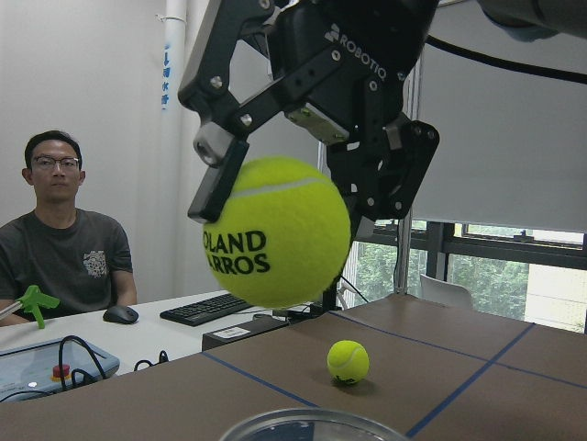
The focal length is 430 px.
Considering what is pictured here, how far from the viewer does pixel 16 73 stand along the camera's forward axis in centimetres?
215.9

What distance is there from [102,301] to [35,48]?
152.0 cm

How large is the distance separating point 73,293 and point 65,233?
0.21 metres

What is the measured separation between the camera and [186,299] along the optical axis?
155.5cm

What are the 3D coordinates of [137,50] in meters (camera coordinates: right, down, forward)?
(-0.972, -1.070, 2.644)

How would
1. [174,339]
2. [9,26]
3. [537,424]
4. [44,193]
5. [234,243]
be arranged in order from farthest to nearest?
[9,26]
[44,193]
[174,339]
[537,424]
[234,243]

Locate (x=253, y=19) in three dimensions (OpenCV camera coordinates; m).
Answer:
(-0.018, -0.091, 0.192)

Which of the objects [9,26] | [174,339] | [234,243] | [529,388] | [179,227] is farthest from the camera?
[179,227]

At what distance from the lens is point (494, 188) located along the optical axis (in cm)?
238.7

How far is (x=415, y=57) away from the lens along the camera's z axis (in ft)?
0.75

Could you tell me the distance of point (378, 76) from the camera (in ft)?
0.74

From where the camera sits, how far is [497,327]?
1.07 meters

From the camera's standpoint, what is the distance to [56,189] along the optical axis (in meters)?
1.40

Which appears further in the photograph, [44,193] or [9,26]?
[9,26]

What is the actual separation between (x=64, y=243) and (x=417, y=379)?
128.6 centimetres

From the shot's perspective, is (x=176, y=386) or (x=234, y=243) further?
(x=176, y=386)

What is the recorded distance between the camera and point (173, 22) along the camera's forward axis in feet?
8.26

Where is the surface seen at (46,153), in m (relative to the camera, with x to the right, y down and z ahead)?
(-0.801, -0.221, 1.376)

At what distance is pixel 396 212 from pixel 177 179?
8.300 feet

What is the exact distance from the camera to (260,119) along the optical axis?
194 millimetres

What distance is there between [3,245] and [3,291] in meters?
0.15

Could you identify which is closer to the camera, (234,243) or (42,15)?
(234,243)

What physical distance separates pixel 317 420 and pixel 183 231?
218.0 cm
